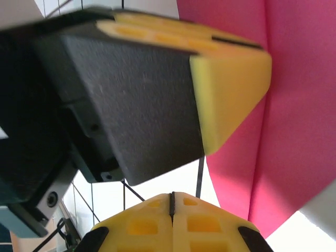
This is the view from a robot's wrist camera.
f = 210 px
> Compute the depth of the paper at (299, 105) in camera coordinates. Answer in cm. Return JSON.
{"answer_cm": 8.3}
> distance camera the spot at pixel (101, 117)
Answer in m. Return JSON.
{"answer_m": 0.066}
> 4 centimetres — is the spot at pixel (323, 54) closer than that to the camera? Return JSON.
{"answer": false}
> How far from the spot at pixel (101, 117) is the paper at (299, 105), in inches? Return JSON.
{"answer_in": 3.0}
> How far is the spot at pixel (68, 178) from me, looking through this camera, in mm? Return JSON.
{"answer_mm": 89}
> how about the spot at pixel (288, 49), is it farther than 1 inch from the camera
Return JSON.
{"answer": true}
